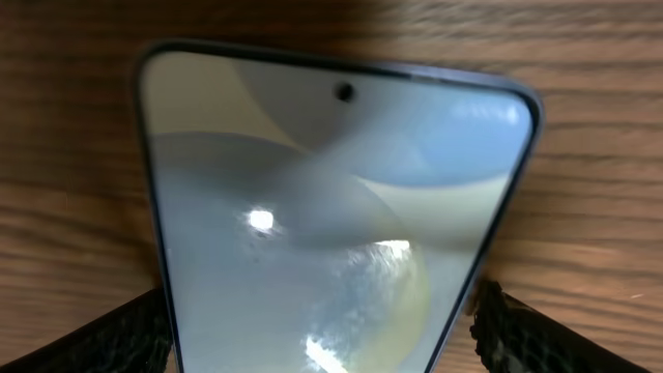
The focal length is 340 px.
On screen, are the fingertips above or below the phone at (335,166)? Below
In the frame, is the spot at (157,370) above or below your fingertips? Below
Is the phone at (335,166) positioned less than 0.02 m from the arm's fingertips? No
